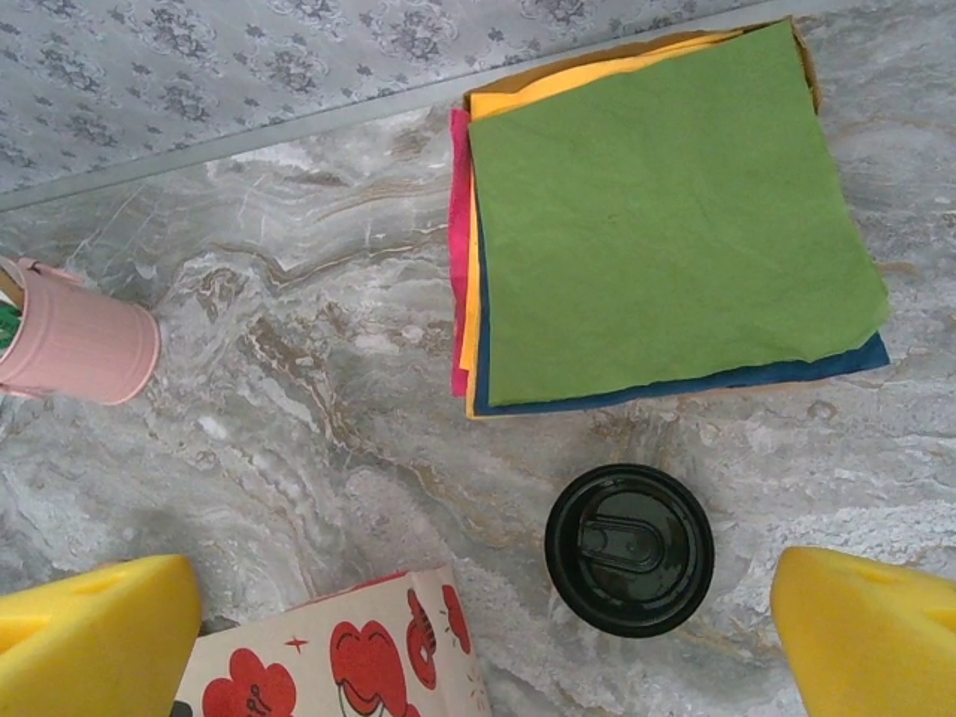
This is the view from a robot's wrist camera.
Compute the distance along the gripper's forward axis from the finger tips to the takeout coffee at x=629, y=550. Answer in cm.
18.1 centimeters
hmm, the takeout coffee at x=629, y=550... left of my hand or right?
right
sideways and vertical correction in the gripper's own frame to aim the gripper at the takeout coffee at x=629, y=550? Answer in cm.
right by 8.4 centimeters, then down by 16.5 centimeters
